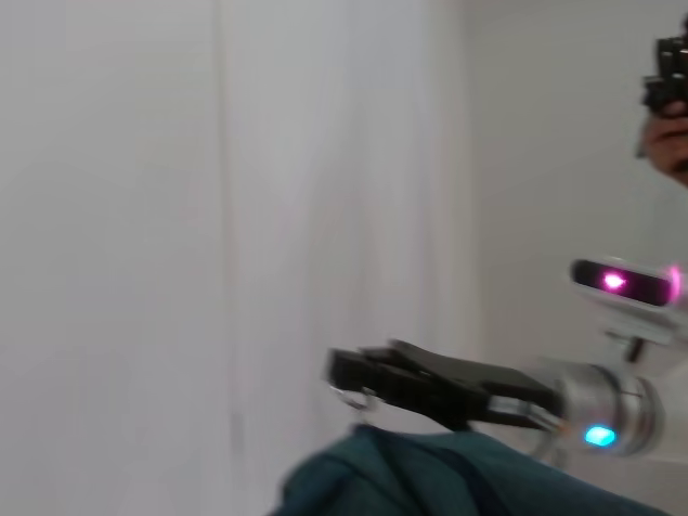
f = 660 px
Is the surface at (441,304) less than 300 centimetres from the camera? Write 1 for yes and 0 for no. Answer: 1
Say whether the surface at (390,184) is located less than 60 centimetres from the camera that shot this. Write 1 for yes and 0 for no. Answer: 0
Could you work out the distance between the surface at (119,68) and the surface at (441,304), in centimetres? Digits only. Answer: 81.0
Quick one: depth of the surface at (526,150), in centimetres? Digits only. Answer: 143.6
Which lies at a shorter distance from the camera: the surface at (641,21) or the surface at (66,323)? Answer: surface at (66,323)
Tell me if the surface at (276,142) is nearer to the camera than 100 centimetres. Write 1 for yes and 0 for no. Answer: 1
